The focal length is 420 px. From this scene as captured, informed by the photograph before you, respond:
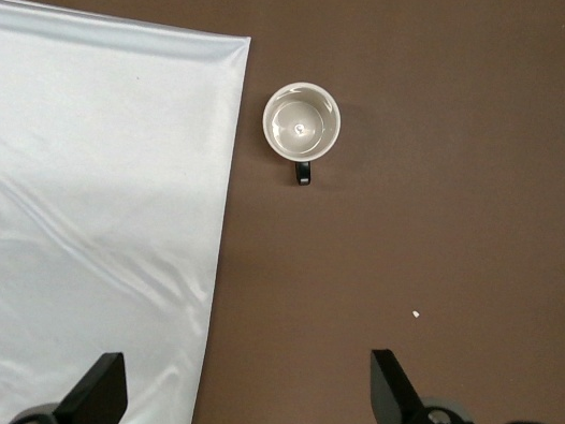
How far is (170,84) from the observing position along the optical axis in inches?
21.93

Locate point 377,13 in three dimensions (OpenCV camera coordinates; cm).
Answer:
(12.9, -27.0, 55.8)

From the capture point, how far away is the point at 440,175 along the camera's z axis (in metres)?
0.584

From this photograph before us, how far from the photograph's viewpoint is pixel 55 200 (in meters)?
0.571

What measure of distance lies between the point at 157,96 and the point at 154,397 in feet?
1.365

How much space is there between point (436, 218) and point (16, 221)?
1.904 ft

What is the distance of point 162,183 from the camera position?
0.577m

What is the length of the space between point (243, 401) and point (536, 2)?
0.702m

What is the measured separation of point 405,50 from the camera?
0.565 meters

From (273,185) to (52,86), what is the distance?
32.8 cm

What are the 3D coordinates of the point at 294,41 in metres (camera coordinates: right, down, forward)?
(0.017, -0.233, 0.561)

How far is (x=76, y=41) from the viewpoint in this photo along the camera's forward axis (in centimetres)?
55.2

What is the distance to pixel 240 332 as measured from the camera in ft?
2.010

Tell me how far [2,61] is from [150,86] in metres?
0.201

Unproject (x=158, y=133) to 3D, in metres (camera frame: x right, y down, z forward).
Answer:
(-0.170, -0.108, 0.566)

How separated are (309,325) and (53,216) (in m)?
0.396

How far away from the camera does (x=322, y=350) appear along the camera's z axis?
2.021ft

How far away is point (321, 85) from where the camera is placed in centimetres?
57.3
